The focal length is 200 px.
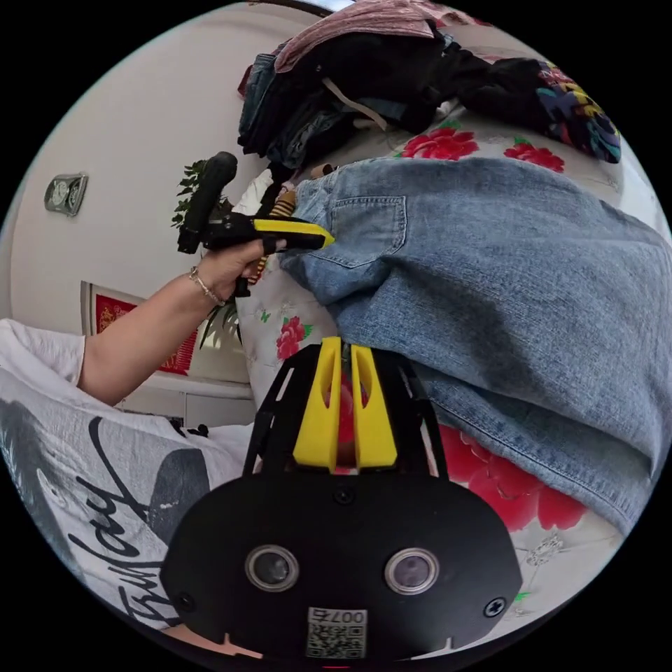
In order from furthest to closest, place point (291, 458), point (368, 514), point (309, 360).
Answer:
1. point (309, 360)
2. point (291, 458)
3. point (368, 514)

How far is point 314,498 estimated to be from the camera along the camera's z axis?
0.043m

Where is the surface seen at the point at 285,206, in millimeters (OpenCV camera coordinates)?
(-157, -417, 510)

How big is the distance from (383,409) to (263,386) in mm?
356

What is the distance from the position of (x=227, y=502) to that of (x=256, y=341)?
1.473ft

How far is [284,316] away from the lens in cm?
39.6

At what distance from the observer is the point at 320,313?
319mm

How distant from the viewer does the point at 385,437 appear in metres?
0.065

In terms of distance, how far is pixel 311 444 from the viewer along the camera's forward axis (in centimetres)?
6.4

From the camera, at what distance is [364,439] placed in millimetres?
65

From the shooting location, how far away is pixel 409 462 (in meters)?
0.057

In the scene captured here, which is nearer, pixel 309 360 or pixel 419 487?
pixel 419 487

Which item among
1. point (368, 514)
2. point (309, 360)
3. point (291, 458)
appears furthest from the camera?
point (309, 360)

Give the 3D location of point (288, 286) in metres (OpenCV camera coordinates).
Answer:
(-0.110, -0.125, 0.422)

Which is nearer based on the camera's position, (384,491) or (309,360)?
(384,491)

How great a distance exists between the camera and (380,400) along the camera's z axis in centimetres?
7.8

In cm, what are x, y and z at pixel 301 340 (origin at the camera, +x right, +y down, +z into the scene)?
(-6.2, -0.3, 33.6)

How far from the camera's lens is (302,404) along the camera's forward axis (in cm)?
7.8

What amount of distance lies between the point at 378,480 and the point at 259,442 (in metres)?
0.044

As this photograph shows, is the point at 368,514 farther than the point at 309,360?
No

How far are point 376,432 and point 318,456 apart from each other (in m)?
0.022

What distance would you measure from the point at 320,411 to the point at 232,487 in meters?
0.043
